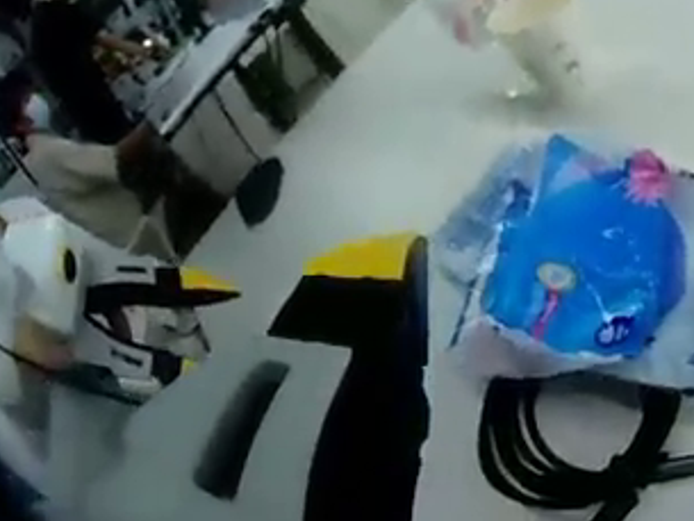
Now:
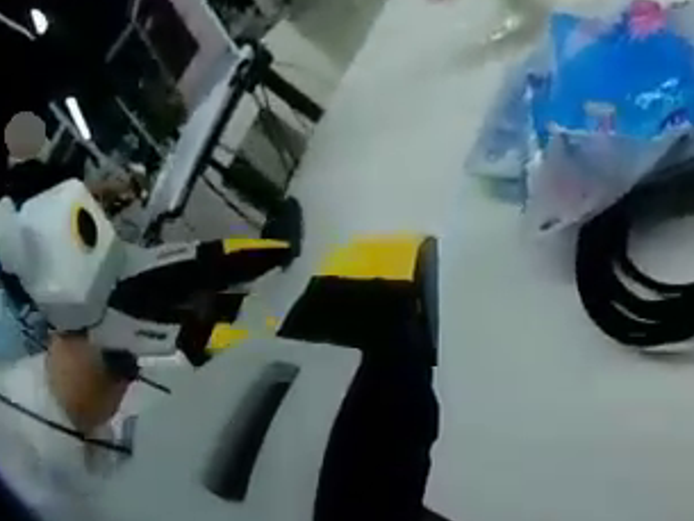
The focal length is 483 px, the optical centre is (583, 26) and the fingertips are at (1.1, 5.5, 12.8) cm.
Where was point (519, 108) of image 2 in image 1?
[497, 203]
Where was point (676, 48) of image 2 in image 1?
[663, 231]
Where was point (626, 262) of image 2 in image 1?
[532, 424]
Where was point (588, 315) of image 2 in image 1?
[481, 467]
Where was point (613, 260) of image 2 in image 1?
[521, 411]
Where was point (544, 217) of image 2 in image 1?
[465, 359]
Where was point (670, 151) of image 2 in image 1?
[595, 367]
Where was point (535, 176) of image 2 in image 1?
[476, 306]
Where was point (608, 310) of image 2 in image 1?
[503, 467]
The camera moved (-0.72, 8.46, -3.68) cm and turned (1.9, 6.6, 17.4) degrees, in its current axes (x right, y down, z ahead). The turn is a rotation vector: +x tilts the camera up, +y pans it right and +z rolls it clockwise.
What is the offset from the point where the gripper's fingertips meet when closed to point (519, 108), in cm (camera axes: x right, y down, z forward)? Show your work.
Same point in image 1: (497, 203)
Lens distortion: too large to triangulate
Depth ≈ 31.6 cm
Right of the camera ≈ -4.3 cm
Down from the camera ≈ 5.5 cm
From the fingertips = (right, down, depth) − fingertips = (-4.3, 5.5, 31.6) − (1.1, 5.5, 12.8) = (-5.4, 0.0, 18.8) cm
Between the fingers? no
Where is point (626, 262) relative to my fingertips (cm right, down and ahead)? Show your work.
Same point in image 1: (532, 424)
Lens distortion: too large to triangulate
Depth ≈ 20.5 cm
Right of the camera ≈ 2.0 cm
Down from the camera ≈ 11.0 cm
From the fingertips = (right, down, depth) − fingertips = (2.0, 11.0, 20.5) − (1.1, 5.5, 12.8) = (0.9, 5.5, 7.7) cm
Between the fingers? no
